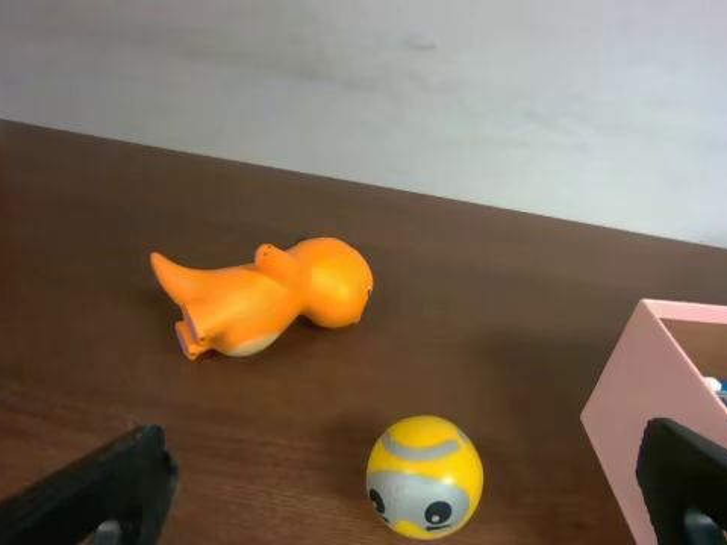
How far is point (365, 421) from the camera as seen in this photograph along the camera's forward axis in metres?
0.308

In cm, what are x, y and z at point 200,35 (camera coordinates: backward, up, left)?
(-57.9, 27.1, 18.4)

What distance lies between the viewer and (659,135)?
53.9cm

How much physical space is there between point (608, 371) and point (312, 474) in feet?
0.624

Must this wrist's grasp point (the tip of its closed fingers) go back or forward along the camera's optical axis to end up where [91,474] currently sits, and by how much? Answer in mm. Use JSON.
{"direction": "back", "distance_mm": 18}

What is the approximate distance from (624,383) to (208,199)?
44.1 centimetres

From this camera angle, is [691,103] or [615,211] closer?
[691,103]

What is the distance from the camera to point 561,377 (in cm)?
35.8

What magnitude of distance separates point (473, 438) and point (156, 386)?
200 mm

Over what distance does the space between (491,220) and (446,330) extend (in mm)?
235

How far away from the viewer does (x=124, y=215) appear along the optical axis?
0.497 m

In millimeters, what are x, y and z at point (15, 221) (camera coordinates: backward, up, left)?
(-468, 45, 309)

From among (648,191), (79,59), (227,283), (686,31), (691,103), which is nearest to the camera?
(227,283)

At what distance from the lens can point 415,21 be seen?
52.9cm

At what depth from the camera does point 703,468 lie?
71mm

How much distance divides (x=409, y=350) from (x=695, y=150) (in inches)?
17.45

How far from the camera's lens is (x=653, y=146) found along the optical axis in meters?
0.546

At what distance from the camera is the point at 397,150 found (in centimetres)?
60.4

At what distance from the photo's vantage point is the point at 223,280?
0.321 metres

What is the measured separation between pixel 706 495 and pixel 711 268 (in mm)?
587

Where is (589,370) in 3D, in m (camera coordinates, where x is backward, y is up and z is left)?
(-0.369, -0.077, -0.177)

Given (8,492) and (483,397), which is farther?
(483,397)

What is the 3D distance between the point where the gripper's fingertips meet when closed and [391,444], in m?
0.147

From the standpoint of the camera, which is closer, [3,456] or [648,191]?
[3,456]

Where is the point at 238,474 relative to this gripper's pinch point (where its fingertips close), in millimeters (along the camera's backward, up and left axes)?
(-175, -75, 75)

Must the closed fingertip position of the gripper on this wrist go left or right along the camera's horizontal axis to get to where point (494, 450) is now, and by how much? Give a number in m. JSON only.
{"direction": "right", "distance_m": 0.073}

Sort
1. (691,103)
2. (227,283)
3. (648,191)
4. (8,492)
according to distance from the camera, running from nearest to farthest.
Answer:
(8,492), (227,283), (691,103), (648,191)
